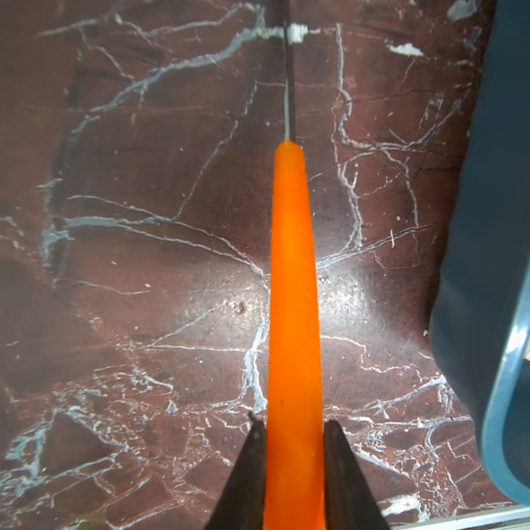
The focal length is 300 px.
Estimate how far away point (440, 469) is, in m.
0.215
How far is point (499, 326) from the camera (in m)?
0.097
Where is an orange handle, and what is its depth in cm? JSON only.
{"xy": [293, 442], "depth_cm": 8.2}
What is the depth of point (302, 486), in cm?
7.9
